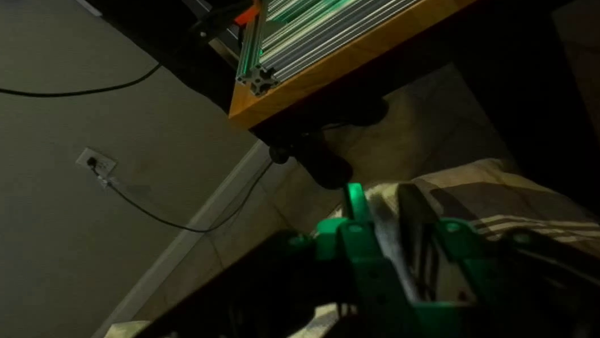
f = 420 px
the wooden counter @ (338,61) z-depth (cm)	42.8
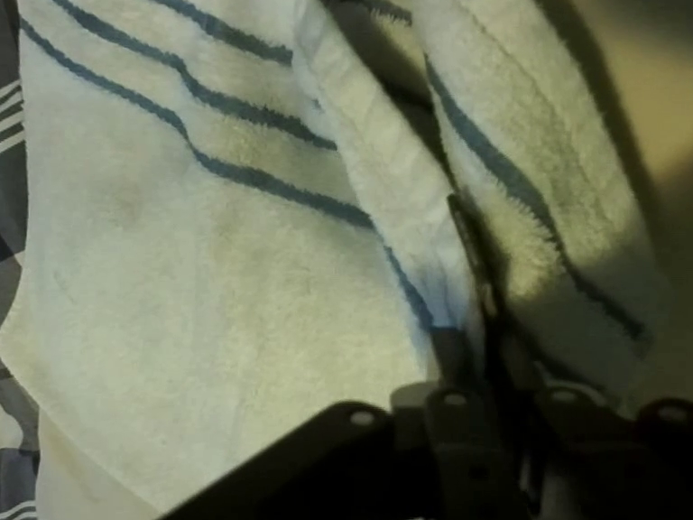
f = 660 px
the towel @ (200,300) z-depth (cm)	30.9
